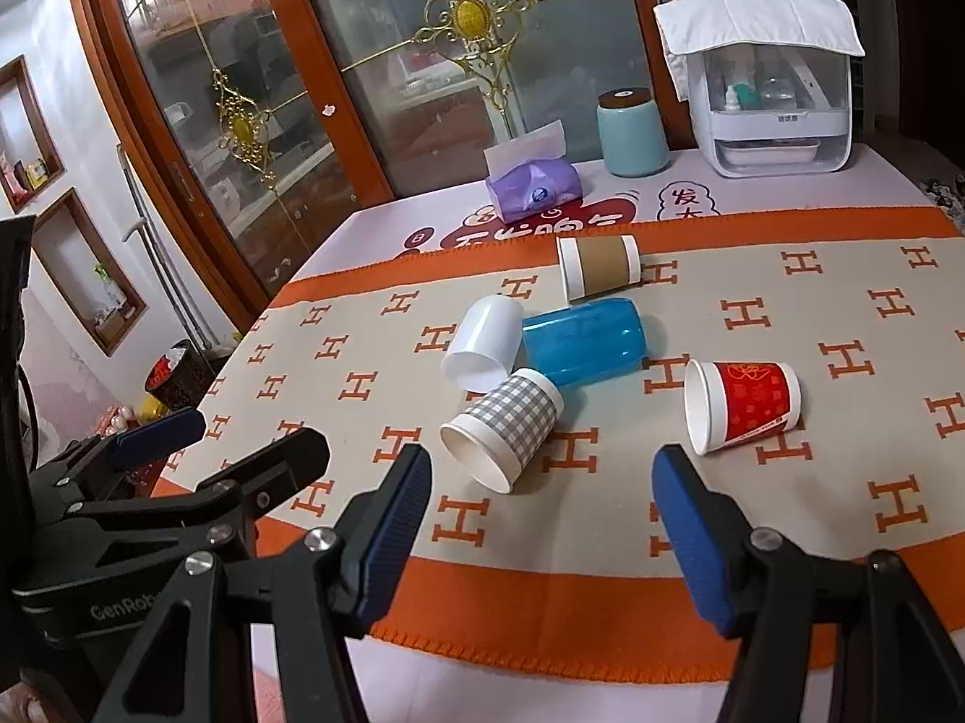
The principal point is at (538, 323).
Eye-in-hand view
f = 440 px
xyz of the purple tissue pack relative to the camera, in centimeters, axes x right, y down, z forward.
(-0.5, -22.7, 64.3)
